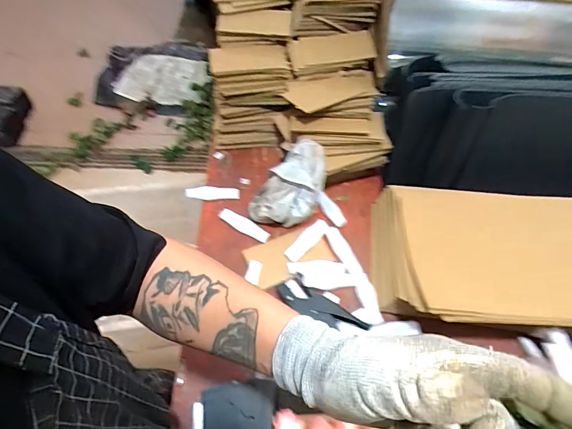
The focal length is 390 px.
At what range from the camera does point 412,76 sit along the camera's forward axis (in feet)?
2.032

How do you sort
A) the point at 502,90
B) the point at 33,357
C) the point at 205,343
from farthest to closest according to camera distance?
the point at 502,90 > the point at 205,343 > the point at 33,357

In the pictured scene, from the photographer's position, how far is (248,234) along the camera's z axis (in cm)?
68.3

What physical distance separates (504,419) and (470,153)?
539 mm

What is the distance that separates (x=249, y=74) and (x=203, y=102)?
139.3 cm

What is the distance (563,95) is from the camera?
60.0 cm

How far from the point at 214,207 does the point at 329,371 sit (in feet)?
1.755

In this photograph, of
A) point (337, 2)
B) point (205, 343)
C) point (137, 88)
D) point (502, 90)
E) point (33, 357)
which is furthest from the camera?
point (137, 88)

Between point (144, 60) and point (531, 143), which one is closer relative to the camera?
point (531, 143)

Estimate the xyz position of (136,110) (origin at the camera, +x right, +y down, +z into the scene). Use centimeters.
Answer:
(-80.4, -55.7, 207.1)

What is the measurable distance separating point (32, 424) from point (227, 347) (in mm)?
134

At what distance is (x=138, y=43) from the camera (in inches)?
94.50

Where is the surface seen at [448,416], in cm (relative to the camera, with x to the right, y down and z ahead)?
(7.0, 8.7, 16.5)

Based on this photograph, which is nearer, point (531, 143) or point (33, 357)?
point (33, 357)

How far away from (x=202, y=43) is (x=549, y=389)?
229.5 centimetres

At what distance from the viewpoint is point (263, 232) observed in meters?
0.673

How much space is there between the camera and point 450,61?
0.635 m

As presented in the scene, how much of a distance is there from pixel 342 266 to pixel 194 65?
184.6 centimetres

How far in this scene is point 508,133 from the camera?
620mm

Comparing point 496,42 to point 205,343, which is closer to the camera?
point 205,343

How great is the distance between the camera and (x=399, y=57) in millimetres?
667

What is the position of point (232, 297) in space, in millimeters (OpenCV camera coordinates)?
(-42, 65, 301)

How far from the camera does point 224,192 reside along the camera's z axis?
28.57 inches
